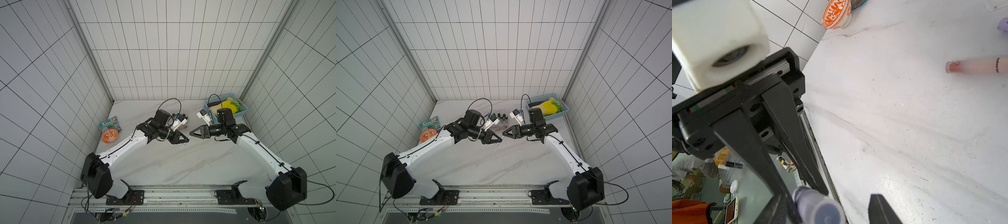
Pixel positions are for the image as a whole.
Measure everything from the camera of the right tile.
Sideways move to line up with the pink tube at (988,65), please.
right: 22.0 centimeters

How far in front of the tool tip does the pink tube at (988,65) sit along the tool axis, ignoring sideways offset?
18.9 centimeters

